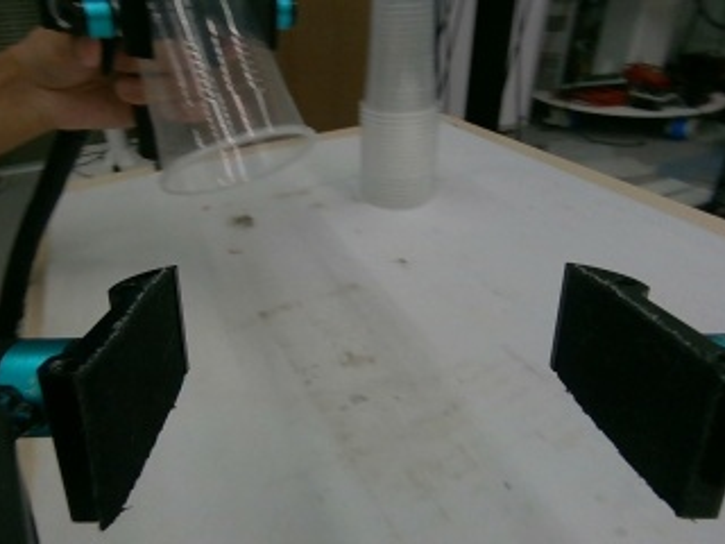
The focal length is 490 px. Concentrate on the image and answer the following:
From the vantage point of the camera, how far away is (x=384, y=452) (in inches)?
9.39

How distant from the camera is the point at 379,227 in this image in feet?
1.43

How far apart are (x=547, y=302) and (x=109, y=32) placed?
29.4 centimetres

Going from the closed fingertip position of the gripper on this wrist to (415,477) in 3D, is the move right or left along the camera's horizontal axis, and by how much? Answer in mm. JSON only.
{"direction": "right", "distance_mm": 26}

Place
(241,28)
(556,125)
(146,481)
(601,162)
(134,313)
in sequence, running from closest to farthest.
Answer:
(134,313) < (241,28) < (146,481) < (601,162) < (556,125)

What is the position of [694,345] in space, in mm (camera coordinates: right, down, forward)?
(46, 10, 73)

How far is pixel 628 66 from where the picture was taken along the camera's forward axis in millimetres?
2621

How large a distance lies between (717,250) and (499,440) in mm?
270

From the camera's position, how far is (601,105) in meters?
2.53

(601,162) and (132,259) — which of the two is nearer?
(132,259)

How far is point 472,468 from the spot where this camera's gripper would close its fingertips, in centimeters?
15.5

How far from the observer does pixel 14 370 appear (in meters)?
0.07

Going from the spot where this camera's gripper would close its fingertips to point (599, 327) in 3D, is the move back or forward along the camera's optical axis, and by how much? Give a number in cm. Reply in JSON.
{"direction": "back", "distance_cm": 2.1}

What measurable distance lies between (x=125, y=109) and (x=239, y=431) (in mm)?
207

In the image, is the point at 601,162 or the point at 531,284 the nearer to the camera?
the point at 531,284

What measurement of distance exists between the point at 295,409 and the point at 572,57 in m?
3.09

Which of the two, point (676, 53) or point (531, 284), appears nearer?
point (531, 284)

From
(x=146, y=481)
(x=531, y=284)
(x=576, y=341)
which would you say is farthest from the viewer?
(x=531, y=284)

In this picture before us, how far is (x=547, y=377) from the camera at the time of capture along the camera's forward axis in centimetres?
28.2

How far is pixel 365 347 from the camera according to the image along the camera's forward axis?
11.86 inches

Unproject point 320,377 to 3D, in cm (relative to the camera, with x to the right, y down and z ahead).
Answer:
(-2.4, 6.0, 28.0)

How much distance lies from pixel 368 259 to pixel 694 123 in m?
2.70

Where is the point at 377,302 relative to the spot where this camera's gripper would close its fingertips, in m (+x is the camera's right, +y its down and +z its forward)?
(0.011, 0.015, 0.227)

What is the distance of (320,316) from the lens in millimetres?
327

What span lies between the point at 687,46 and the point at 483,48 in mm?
2042

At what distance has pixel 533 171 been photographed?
0.54 meters

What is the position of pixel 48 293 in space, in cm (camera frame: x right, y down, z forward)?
(-23.7, 1.6, 35.1)
